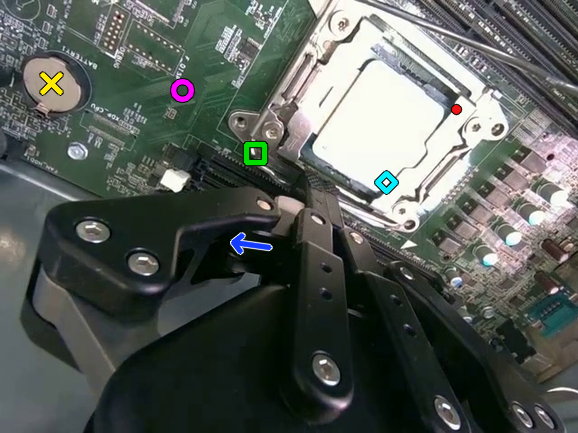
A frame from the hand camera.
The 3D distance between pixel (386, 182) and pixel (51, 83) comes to fourteen centimetres.
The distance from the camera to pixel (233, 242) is eleven centimetres.
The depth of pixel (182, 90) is fourteen centimetres.
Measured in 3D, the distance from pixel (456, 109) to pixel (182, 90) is eleven centimetres.
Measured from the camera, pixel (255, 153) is fifteen centimetres away.
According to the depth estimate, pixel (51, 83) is thirteen centimetres from the camera.
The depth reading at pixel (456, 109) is fourteen centimetres.
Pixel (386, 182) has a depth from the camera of sixteen centimetres.
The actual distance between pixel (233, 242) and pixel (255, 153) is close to five centimetres.
